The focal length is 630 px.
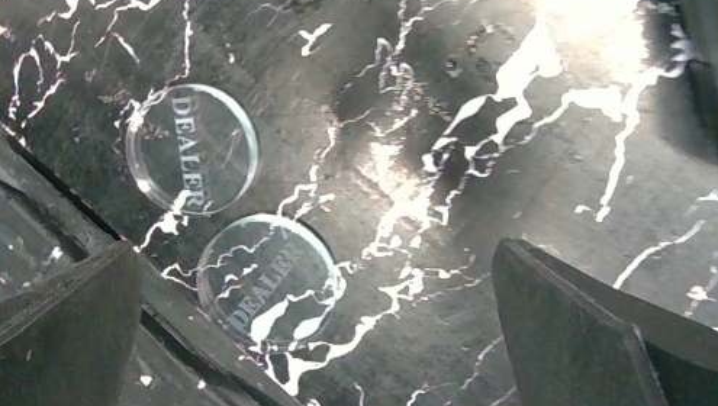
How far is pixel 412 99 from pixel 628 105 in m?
0.081

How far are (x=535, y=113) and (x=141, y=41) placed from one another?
167mm

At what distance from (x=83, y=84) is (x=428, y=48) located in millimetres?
153

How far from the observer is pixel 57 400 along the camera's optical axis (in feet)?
0.330

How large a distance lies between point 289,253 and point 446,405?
9.9 cm

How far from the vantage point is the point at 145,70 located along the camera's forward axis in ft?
0.873

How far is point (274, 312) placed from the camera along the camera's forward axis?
0.936 feet

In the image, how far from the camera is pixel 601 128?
24.4 centimetres

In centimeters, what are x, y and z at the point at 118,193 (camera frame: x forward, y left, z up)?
(28.6, 11.2, 0.4)

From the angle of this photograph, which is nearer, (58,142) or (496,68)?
(496,68)

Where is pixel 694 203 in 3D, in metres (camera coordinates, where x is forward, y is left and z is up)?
(0.247, -0.128, 0.000)

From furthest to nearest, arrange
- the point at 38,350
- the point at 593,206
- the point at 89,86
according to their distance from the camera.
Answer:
1. the point at 89,86
2. the point at 593,206
3. the point at 38,350

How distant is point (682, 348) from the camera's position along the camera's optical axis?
0.270 ft

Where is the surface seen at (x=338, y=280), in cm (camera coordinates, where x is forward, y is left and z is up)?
(28.0, 0.9, -3.4)

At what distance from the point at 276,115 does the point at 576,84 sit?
120 mm

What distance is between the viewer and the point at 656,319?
0.095 m

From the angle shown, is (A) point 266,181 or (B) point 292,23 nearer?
(B) point 292,23

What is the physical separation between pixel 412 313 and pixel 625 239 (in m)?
0.092

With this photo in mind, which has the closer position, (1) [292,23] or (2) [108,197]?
(1) [292,23]

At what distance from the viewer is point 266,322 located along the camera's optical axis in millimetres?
288

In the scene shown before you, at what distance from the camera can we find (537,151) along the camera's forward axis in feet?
0.820

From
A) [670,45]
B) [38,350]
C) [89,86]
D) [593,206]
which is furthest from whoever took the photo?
[89,86]

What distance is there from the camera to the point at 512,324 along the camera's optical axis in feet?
0.451
